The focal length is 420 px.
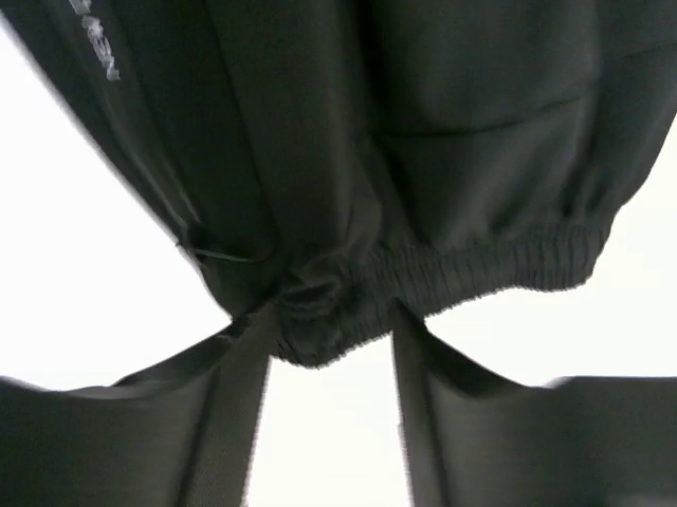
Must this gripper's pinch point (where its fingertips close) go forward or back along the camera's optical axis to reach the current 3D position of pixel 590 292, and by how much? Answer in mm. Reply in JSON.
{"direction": "forward", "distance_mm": 165}

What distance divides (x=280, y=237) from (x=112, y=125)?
6.6 centimetres

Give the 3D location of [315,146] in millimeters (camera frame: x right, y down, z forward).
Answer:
(-11, -35, 141)

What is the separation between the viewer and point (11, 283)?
0.147 metres

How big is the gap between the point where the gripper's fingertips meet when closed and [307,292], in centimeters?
1.0

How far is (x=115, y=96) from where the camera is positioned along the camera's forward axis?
12.8 centimetres

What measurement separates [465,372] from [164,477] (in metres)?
0.056

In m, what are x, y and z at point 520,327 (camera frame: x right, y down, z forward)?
(0.136, 0.061, 0.326)

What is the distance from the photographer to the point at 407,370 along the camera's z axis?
0.343 feet

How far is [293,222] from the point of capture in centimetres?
14.9

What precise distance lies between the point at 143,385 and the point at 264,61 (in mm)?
99

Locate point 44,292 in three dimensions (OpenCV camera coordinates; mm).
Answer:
(-115, 16, 156)

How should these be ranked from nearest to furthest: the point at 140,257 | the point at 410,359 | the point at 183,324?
the point at 410,359
the point at 140,257
the point at 183,324

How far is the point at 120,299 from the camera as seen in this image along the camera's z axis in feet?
0.585

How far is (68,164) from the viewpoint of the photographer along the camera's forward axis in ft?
0.442

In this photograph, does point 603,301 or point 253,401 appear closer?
point 253,401

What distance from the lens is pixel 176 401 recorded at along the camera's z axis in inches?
2.60

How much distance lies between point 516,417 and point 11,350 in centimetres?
19.7

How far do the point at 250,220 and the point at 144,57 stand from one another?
0.060m

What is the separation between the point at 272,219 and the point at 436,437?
0.100 metres

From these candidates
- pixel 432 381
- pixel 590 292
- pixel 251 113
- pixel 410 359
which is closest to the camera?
pixel 432 381

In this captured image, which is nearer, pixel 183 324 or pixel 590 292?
pixel 183 324

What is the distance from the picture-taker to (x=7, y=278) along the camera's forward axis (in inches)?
5.72

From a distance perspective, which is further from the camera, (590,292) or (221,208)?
(590,292)

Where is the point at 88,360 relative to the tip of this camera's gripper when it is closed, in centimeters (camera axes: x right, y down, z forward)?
(-11.4, 3.2, 4.0)

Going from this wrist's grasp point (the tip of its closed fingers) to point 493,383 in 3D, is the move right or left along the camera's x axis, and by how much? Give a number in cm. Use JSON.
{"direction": "right", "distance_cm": 3.1}

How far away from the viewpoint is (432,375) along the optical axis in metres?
0.079
